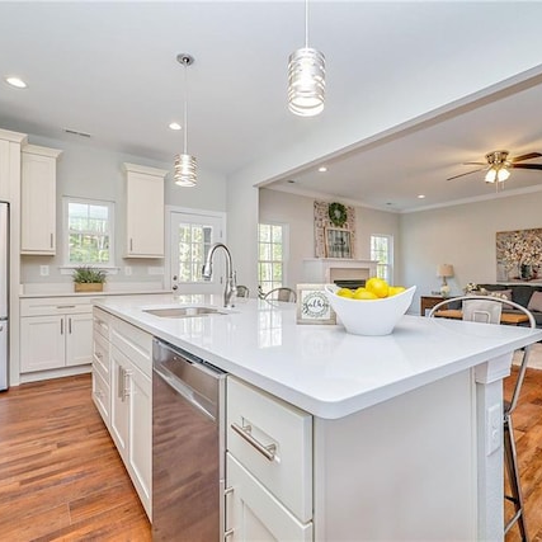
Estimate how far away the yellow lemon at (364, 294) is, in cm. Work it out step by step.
Endpoints: (353, 295), (376, 295)
Real size ≈ 8.0 cm
Apparent size = 376 - 353 = 23 px
Focal length ≈ 350 px
Depth = focal length * real size / apparent size = 350 * 8.0 / 23 = 121.7 cm
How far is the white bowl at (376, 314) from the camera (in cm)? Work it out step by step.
Endpoints: (325, 294), (415, 291)
Real size ≈ 29.4 cm
Apparent size = sqrt((415 - 325)^2 + (294 - 291)^2) = 90 px
Depth = focal length * real size / apparent size = 350 * 29.4 / 90 = 114.3 cm
